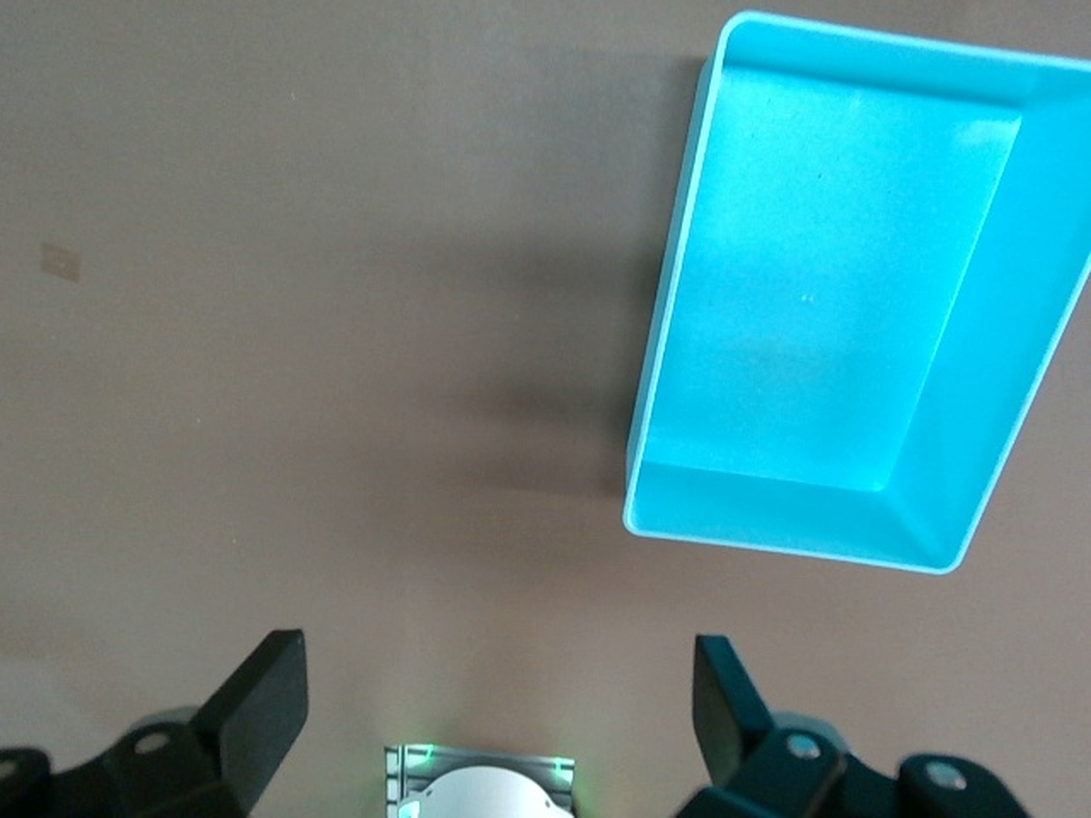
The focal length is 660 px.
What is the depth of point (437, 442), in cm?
54.8
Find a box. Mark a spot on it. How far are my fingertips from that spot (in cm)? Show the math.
Where the fingertips would meet: at (506, 651), depth ≈ 16.4 cm
Box: at (771, 512), depth ≈ 49.9 cm
Ahead = object depth - fingertip depth = 49.9 - 16.4 = 33.5 cm
Right of the fingertips ≈ 17.9 cm
Down from the fingertips ≈ 1.6 cm
Straight-line distance = sqrt(ahead^2 + right^2 + down^2) = sqrt(33.5^2 + 17.9^2 + 1.6^2) = 38.0 cm
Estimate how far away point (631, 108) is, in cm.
45.0
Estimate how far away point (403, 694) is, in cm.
65.2
